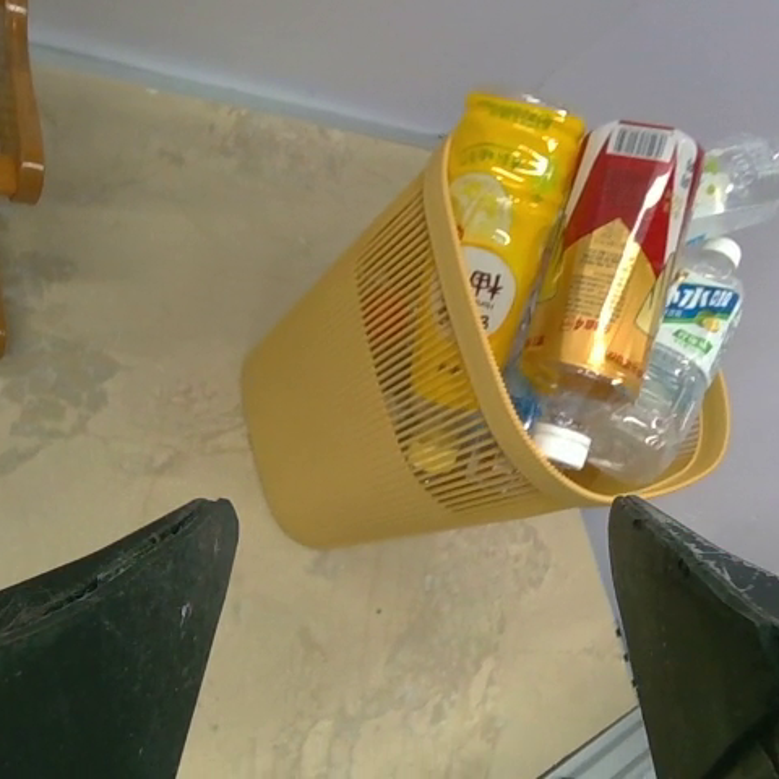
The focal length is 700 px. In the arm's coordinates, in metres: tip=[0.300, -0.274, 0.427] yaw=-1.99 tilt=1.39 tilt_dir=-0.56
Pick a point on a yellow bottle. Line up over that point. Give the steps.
Yellow bottle: pixel (507, 179)
Going straight down, the gripper lands at: (12, 679)
Offset right in the picture ≈ 0.104 m
Offset up in the picture ≈ 0.221 m
Picture right, in the arm's axes = (cos(yaw), sin(yaw)) = (cos(-1.99), sin(-1.99)) = (-0.407, -0.913)
Picture up, in the arm's axes = (-sin(yaw), cos(yaw)) = (0.913, -0.407)
Move = offset right × picture right + offset up × picture up = 0.104 × (-0.407, -0.913) + 0.221 × (0.913, -0.407) = (0.159, -0.185) m
Target = tip + move = (0.300, -0.274) + (0.159, -0.185) = (0.459, -0.459) m
Distance to move = √(0.159² + (-0.185)²) = 0.244 m
Lined up to begin with (within 0.02 m)? 0.244 ≥ 0.02, so no
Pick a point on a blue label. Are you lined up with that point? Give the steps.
Blue label: pixel (690, 325)
Going straight down, the gripper lands at: (12, 679)
Offset right in the picture ≈ 0.264 m
Offset up in the picture ≈ 0.202 m
Picture right, in the arm's axes = (cos(yaw), sin(yaw)) = (cos(-1.99), sin(-1.99)) = (-0.407, -0.913)
Picture up, in the arm's axes = (-sin(yaw), cos(yaw)) = (0.913, -0.407)
Move = offset right × picture right + offset up × picture up = 0.264 × (-0.407, -0.913) + 0.202 × (0.913, -0.407) = (0.077, -0.323) m
Target = tip + move = (0.300, -0.274) + (0.077, -0.323) = (0.377, -0.597) m
Distance to move = √(0.077² + (-0.323)²) = 0.332 m
Lined up (within 0.02 m)? 0.332 ≥ 0.02, so no
